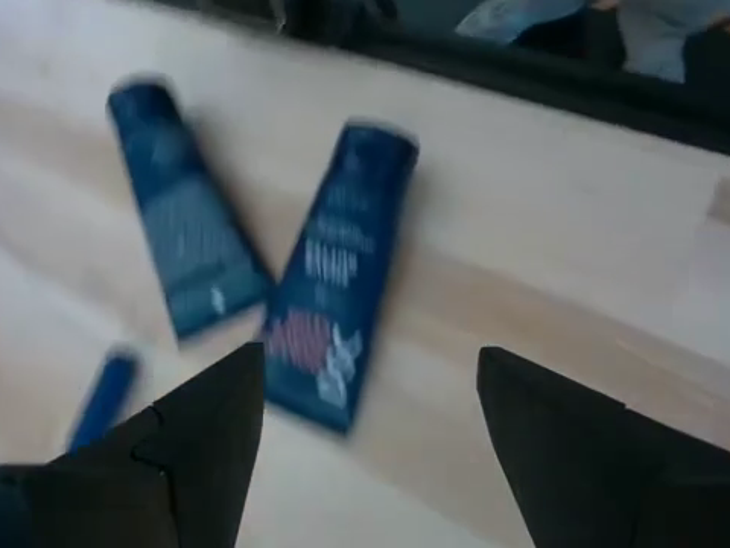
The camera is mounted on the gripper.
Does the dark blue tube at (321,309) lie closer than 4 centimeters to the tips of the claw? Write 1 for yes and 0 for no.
0
